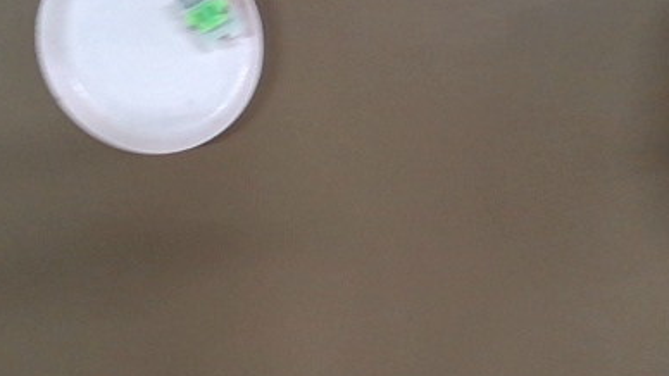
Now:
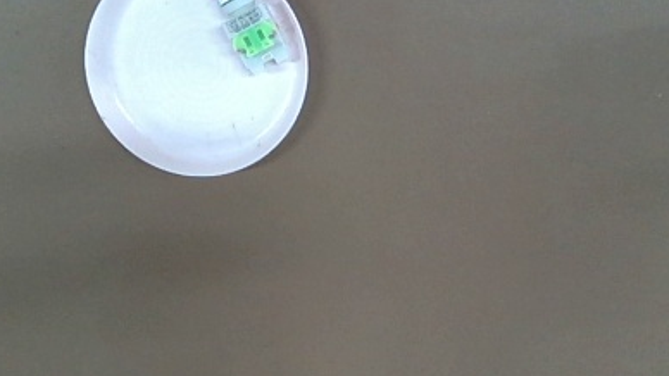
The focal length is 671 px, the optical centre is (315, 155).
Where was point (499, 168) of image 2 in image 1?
[454, 136]
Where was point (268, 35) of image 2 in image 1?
[220, 10]
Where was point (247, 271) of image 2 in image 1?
[210, 246]
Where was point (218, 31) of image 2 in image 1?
[170, 8]
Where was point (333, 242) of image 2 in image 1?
[294, 214]
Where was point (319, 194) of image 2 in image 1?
[279, 167]
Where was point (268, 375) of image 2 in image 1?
[235, 347]
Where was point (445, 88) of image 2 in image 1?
[398, 59]
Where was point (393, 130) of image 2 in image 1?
[349, 101]
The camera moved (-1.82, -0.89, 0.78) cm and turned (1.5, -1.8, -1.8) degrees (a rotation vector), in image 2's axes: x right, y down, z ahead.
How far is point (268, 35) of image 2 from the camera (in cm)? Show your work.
Match in image 1: (220, 10)
Lens distortion: small
Without the rotation = (220, 10) rotated by (-1.5, 1.8, 1.8) degrees = (246, 26)
Parallax in x = 246 - 268 = -22 px
Pixels from centre = 246 - 315 = -69 px
Depth = (focal length * move right - pixels from centre * move ahead) / parallax = (671 * (-1.82) - (-69) * 0.78) / (-22) = (-1221.22 - (-53.82)) / (-22) = -1167.4 / (-22) = 53.1 cm
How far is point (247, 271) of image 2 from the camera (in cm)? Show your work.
Match in image 1: (210, 246)
Lens distortion: small
Without the rotation = (210, 246) rotated by (-1.5, 1.8, 1.8) degrees = (228, 260)
Parallax in x = 228 - 247 = -19 px
Pixels from centre = 228 - 315 = -87 px
Depth = (focal length * move right - pixels from centre * move ahead) / parallax = (671 * (-1.82) - (-87) * 0.78) / (-19) = (-1221.22 - (-67.86)) / (-19) = -1153.36 / (-19) = 60.7 cm
